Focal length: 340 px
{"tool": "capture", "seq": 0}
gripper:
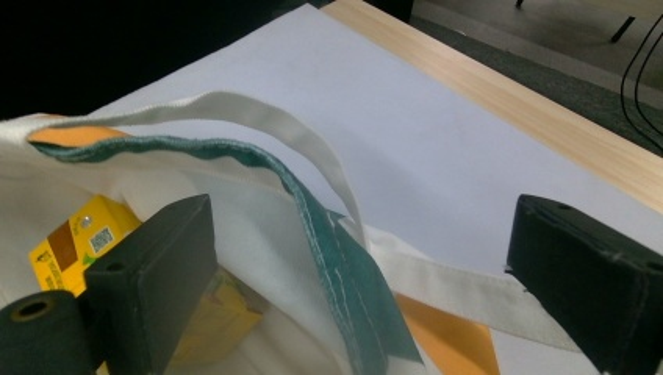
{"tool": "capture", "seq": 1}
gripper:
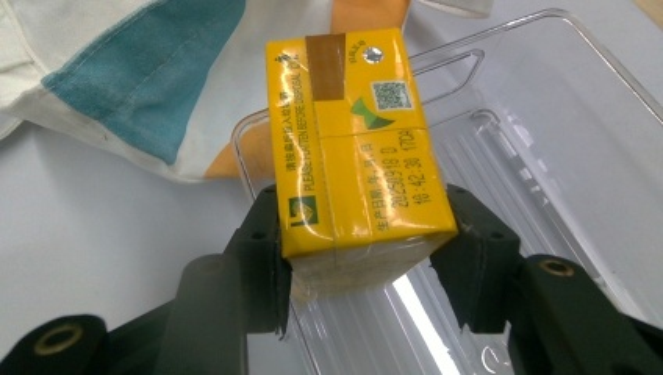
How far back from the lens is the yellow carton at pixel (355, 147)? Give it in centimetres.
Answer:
About 8 cm from the camera.
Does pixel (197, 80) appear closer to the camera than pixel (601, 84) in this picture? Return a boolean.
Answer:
true
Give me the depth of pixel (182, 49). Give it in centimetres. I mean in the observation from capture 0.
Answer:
About 108 cm.
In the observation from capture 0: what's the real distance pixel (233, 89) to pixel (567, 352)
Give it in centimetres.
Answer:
Straight line: 36 cm.
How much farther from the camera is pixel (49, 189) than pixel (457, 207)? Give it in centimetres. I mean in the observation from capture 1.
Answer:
Around 12 cm, I think.
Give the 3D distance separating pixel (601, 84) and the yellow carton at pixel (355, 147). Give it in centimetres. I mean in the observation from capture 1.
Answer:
I'd say 24 cm.
